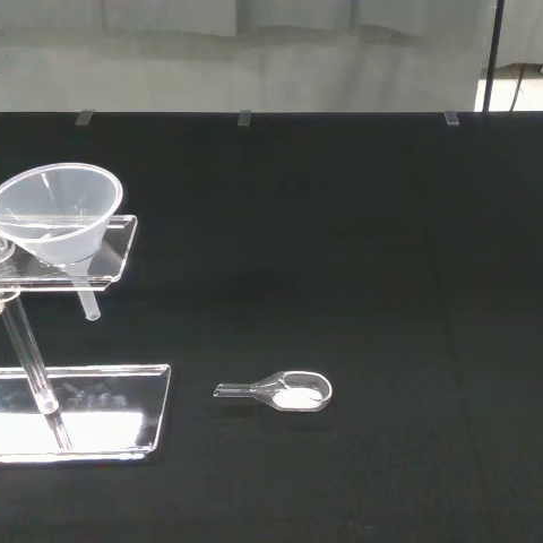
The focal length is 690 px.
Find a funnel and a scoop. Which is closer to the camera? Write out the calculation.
Funnel: at (55, 216), depth ≈ 50.4 cm
Scoop: at (285, 391), depth ≈ 62.6 cm
Depths: 50.4 < 62.6
Closer: funnel
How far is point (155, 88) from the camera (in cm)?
137.9
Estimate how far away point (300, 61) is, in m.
1.350
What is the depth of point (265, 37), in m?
1.319
